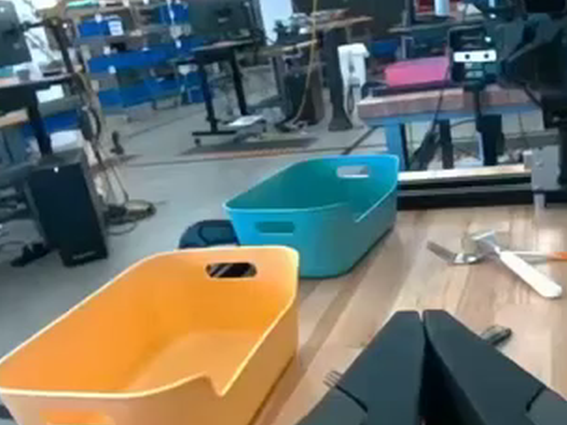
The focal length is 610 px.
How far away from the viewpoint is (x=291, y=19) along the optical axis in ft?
16.895

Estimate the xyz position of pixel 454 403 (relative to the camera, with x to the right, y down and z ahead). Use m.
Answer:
(0.022, 0.025, 0.076)

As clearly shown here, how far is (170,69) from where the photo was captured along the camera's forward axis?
5732mm

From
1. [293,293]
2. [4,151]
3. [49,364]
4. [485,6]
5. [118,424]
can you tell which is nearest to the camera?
[118,424]

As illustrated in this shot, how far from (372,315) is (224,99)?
19.141ft

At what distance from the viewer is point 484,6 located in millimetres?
547

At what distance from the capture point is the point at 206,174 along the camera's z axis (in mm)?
5115

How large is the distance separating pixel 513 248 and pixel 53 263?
3.546 metres

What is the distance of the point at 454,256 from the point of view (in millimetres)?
605

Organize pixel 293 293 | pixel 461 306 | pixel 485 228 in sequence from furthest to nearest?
pixel 485 228, pixel 461 306, pixel 293 293

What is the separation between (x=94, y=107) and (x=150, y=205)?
1260mm

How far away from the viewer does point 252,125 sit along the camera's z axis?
582.5cm

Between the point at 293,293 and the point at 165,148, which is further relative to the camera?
the point at 165,148

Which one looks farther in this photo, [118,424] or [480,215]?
[480,215]

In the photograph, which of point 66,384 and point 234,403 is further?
point 66,384

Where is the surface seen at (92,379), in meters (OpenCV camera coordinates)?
(-0.132, 0.117, 0.441)

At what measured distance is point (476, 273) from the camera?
21.96 inches

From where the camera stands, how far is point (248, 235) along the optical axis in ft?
1.968

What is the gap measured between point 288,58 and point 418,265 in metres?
5.091

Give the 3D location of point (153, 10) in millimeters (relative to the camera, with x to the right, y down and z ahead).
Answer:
(-1036, -1653, 5203)

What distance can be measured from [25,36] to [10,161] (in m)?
1.152

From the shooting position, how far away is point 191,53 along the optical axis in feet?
17.761

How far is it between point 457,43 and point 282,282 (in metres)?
0.299
